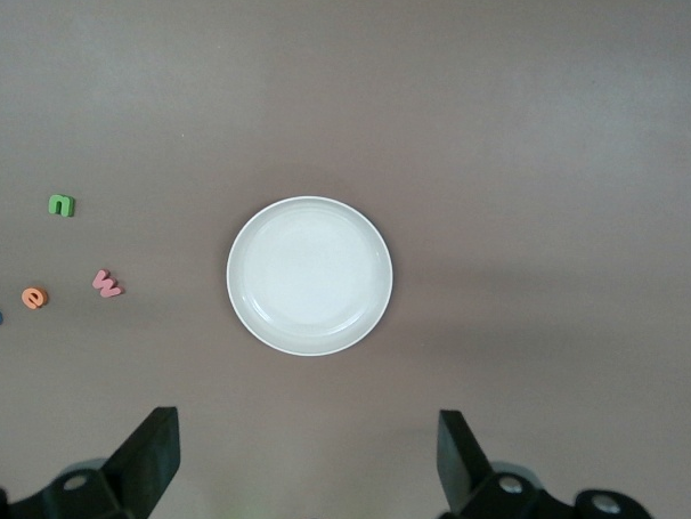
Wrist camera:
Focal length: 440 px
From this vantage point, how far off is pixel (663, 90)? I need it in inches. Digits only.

20

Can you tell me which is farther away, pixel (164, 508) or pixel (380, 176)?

pixel (164, 508)

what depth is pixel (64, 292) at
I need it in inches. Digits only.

22

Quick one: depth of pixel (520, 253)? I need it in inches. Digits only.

22

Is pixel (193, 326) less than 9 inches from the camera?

Nope

